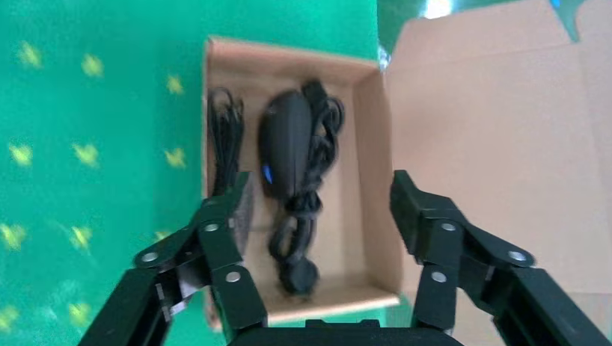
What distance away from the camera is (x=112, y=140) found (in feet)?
0.939

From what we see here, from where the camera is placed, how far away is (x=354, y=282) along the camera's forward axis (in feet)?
1.228

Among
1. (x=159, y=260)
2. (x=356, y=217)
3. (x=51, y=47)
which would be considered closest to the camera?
(x=159, y=260)

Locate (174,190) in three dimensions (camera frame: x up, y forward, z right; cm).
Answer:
(-1.6, 30.5, -12.3)

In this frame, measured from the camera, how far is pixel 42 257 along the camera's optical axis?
249 millimetres

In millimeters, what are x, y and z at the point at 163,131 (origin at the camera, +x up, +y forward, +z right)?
(40, 308, -135)

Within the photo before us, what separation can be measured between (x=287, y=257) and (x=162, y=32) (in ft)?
0.838

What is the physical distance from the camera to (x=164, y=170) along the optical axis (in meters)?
0.303

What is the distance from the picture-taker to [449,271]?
0.298 feet

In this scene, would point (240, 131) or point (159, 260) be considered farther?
point (240, 131)

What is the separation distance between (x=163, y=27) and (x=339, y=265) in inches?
12.27

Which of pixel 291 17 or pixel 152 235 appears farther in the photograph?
pixel 291 17

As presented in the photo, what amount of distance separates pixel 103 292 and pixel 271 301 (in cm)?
14.7

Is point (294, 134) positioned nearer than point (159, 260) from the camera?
No

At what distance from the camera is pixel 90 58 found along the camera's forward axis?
28.6 cm

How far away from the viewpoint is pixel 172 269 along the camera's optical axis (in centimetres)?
9.8

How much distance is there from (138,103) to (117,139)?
1.55 inches

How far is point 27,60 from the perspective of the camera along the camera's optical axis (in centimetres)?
26.4

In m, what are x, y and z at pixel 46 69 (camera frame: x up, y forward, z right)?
(0.086, 0.270, -0.217)

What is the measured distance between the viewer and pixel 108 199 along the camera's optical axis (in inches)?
10.94

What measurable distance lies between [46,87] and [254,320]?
29.9cm

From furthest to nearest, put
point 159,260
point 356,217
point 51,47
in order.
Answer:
point 356,217, point 51,47, point 159,260

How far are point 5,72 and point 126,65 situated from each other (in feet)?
0.283
